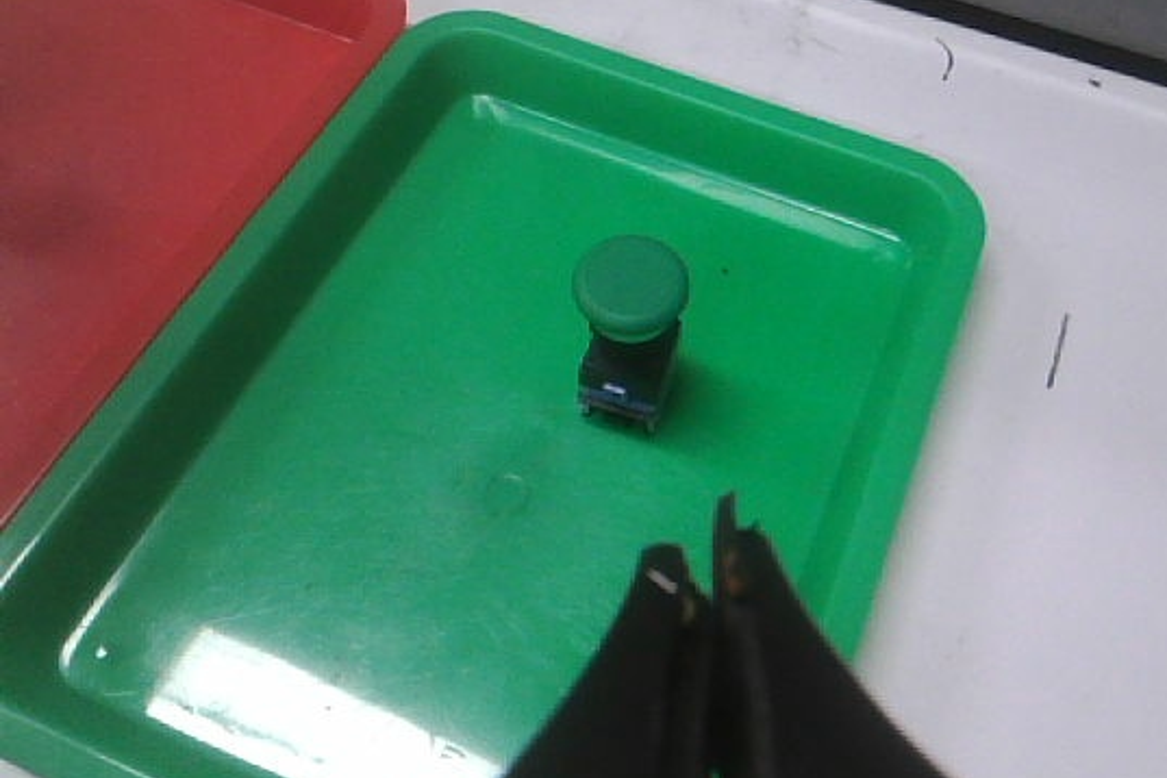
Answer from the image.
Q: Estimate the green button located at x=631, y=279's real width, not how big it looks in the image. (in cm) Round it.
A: roughly 4 centimetres
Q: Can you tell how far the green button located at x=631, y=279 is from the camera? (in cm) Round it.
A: roughly 34 centimetres
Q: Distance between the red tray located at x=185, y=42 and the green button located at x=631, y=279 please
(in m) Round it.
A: roughly 0.28 metres
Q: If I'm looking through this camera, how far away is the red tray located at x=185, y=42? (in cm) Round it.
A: roughly 49 centimetres
